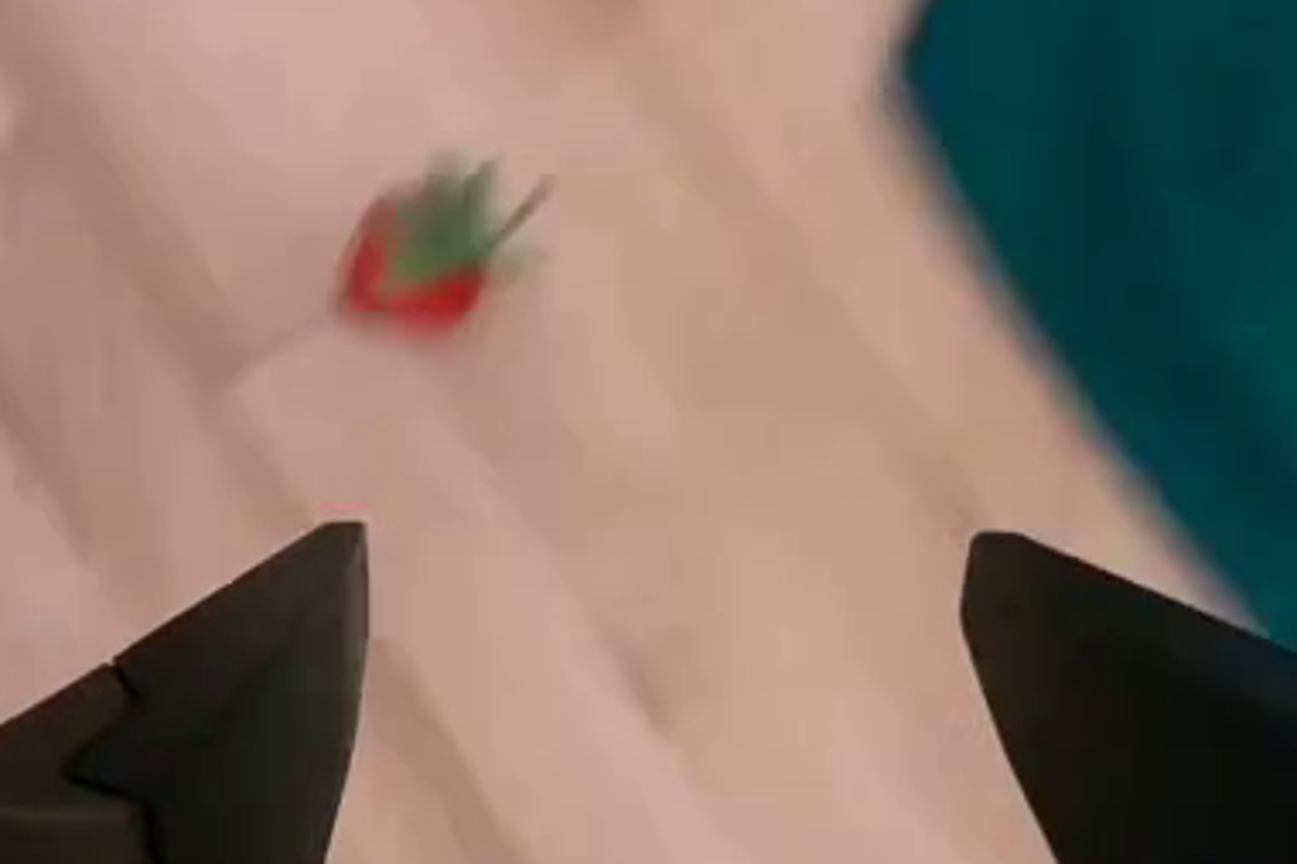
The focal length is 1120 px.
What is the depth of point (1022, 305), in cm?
26.3
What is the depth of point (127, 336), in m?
0.263
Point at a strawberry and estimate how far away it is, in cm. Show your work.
Pixel: (428, 240)
Opposite edges: (382, 318), (483, 160)
Size in the image = √((483 − 382)² + (318 − 160)²) = 188 px
Actual size ≈ 4.4 cm
Distance from the camera = focal length × actual size / size in the image = 1120 × 4.4 / 188 = 26.2 cm
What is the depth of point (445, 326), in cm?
26.4
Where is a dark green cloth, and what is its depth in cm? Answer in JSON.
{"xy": [1278, 70], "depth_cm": 25.6}
